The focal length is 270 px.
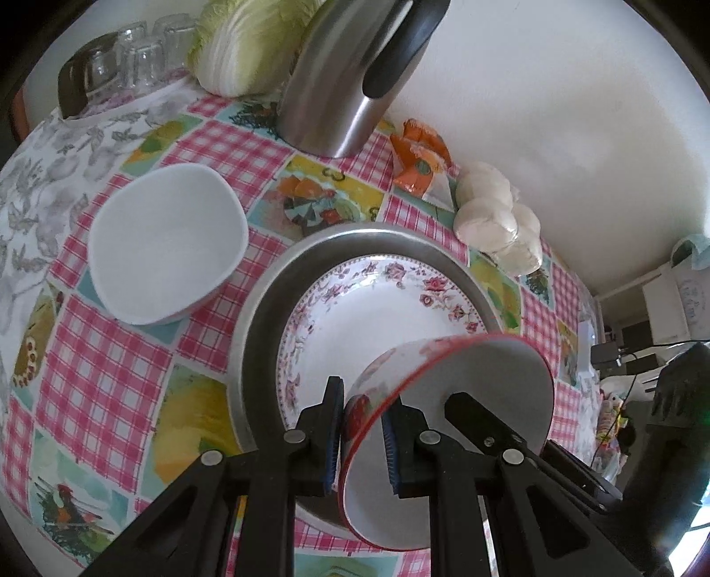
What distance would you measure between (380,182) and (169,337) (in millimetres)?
277

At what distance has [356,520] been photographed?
0.088 m

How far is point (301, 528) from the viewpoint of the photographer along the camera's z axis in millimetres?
164

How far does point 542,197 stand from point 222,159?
555 millimetres

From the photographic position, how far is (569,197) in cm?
39.5

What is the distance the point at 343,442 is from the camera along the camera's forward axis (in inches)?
3.57

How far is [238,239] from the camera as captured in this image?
0.154 m

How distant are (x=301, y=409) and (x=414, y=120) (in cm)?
38.5

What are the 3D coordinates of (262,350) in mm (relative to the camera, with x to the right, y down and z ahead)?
(-54, 21, 143)

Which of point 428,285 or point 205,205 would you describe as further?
point 428,285

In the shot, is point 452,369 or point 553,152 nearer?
point 452,369

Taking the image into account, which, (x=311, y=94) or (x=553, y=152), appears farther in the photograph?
(x=553, y=152)

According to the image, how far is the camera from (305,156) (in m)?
0.273

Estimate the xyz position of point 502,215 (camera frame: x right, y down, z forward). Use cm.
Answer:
(17.1, -11.6, 27.8)

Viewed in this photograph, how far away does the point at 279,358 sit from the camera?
0.146 m

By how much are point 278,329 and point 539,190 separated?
0.542 metres

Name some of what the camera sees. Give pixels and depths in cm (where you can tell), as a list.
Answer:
- steel jug (337,93): 20.5 cm
- plain white bowl (169,240): 18.3 cm
- checked cloth (102,382)
- floral plate (382,311): 21.2 cm
- orange packet (417,160): 28.1 cm
- cabbage (240,49)

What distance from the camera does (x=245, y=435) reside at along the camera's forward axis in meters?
0.123
